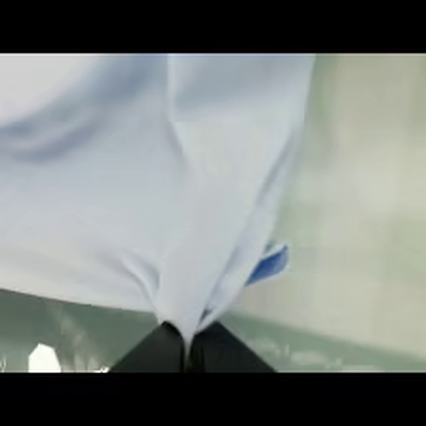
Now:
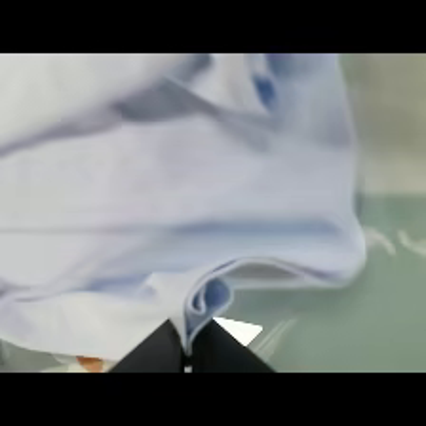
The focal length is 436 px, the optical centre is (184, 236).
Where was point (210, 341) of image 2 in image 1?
on the gripper
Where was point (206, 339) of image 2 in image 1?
on the gripper
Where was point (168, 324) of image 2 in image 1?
on the gripper
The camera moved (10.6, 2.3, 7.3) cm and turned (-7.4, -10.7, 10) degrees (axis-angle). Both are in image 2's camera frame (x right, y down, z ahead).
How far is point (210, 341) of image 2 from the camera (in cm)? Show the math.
In image 1: it moves with the camera, so can't triangulate
Depth ≈ 15.5 cm
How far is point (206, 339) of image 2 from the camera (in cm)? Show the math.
In image 1: it moves with the camera, so can't triangulate
Depth ≈ 15.7 cm
